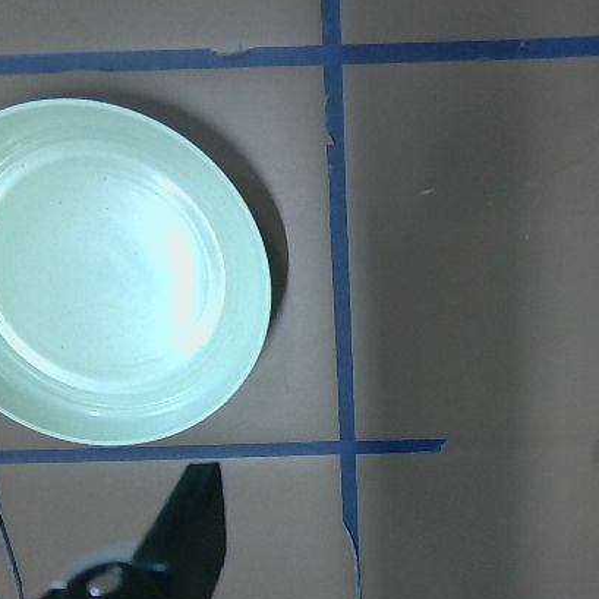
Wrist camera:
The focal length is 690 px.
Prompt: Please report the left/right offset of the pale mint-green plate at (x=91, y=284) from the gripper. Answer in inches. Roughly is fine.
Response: Probably 7 in left.

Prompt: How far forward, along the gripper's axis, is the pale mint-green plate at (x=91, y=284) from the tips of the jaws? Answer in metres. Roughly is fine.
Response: 0.24 m in the pointing direction.

